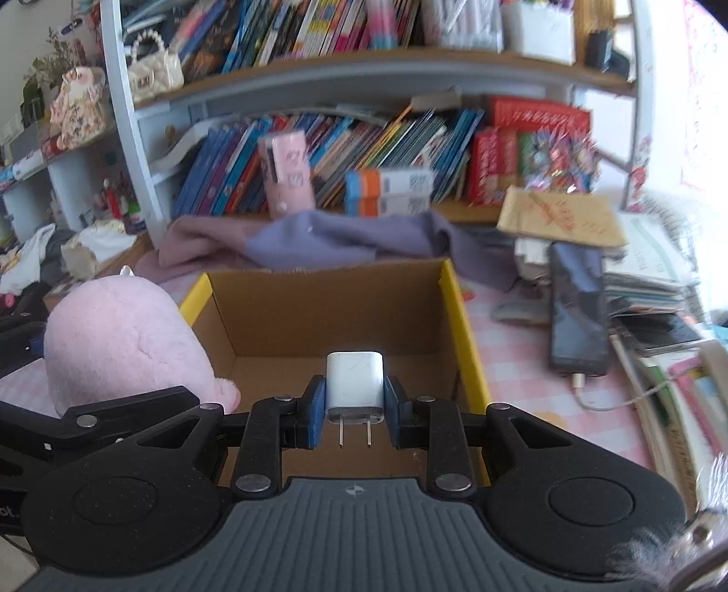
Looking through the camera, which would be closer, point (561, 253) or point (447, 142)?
point (561, 253)

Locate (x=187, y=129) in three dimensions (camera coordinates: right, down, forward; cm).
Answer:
(-42.3, -44.7, 71.8)

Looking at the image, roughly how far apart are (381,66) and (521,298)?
450 mm

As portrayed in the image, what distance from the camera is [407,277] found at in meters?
0.311

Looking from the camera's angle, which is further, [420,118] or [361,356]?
[420,118]

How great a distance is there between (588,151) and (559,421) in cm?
50.8

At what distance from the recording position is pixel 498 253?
501 millimetres

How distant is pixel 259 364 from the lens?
378 mm

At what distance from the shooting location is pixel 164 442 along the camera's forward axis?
2.73 inches

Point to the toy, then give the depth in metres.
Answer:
[123,337], 0.113 metres

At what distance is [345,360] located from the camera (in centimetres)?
14.4

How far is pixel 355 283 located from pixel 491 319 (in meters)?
0.197

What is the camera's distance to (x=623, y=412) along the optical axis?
25.9cm

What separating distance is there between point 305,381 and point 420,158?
0.441m

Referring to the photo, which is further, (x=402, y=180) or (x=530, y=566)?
(x=402, y=180)

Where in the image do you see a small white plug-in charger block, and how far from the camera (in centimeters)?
(354, 380), 13.6 centimeters

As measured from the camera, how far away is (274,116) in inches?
22.15

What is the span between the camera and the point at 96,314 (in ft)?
0.368

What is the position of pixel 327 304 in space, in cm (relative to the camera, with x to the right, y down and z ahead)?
(-2.3, 0.2, 33.2)

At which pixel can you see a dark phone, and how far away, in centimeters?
(578,305), 32.3 centimeters
